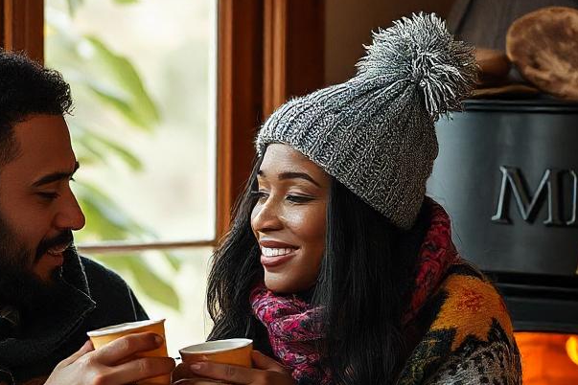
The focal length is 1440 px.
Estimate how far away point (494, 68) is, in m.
3.100
